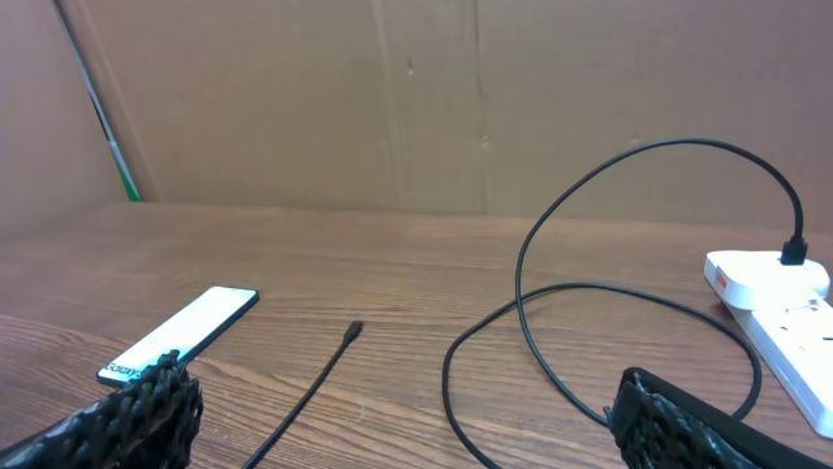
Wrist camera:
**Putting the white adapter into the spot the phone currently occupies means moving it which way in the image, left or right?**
left

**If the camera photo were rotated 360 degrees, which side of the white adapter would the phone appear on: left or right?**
left

